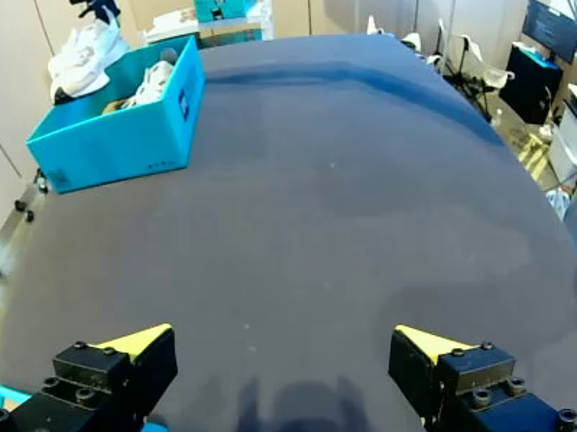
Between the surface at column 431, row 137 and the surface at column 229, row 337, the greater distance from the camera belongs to the surface at column 431, row 137.
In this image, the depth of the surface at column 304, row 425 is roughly 25.4 cm.
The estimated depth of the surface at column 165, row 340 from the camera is 9.6 cm.
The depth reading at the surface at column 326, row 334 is 31.8 cm.
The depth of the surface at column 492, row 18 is 163.7 cm.
